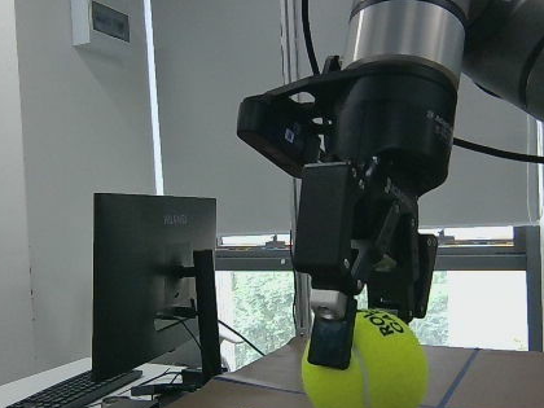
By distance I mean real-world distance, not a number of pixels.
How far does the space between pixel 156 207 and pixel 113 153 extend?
65.69 inches

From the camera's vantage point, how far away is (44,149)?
2347 millimetres

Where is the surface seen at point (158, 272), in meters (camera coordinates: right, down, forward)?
(-0.219, 0.133, 1.152)

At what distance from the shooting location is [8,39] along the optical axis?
2267 mm

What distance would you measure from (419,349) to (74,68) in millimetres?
2479

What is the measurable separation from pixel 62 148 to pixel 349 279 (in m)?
2.325

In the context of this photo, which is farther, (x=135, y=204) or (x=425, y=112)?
(x=135, y=204)

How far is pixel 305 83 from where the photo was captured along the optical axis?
15.14 inches

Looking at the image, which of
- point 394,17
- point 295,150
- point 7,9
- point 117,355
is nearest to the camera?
point 394,17

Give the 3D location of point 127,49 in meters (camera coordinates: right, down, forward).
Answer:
(-0.662, -0.704, 2.783)

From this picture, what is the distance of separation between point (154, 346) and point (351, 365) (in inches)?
35.62

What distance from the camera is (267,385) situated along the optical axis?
1024 mm

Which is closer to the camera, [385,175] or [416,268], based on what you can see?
[385,175]

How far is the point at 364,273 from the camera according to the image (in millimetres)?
312

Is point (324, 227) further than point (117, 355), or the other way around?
point (117, 355)

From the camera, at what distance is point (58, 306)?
234.8 centimetres

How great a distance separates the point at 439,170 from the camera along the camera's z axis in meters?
0.353

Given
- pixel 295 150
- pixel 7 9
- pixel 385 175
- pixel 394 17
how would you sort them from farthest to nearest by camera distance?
1. pixel 7 9
2. pixel 295 150
3. pixel 394 17
4. pixel 385 175

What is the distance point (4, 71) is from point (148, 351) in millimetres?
1590

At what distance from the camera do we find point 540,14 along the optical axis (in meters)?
0.409

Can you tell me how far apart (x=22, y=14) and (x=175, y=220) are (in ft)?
4.928

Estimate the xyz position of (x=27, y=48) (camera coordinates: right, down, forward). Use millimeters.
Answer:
(-929, -591, 2303)

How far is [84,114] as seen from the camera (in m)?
2.571
